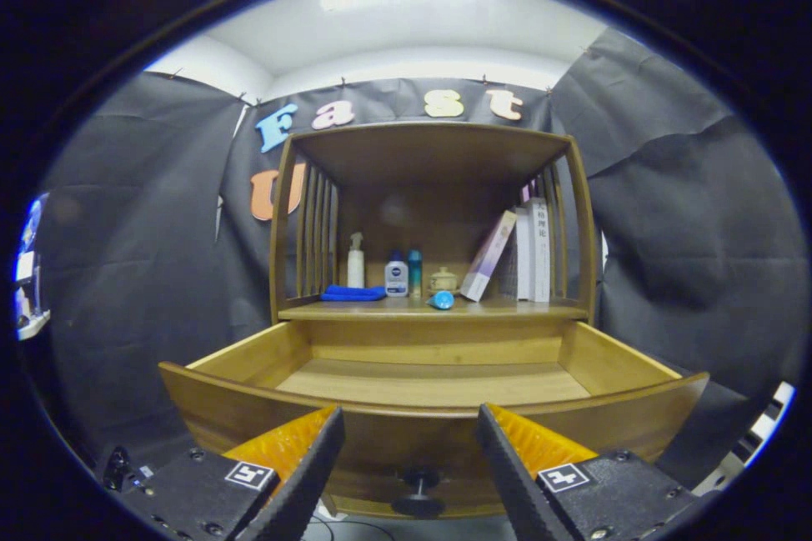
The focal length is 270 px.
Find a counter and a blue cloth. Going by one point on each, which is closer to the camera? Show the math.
Counter: at (510, 311), depth: about 41.5 cm
Blue cloth: at (352, 293), depth: about 58.8 cm
Compare the depths: 41.5 < 58.8
Closer to the camera: counter
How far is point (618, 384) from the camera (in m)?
0.245
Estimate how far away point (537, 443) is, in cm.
9.4
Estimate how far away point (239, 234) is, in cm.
94.0
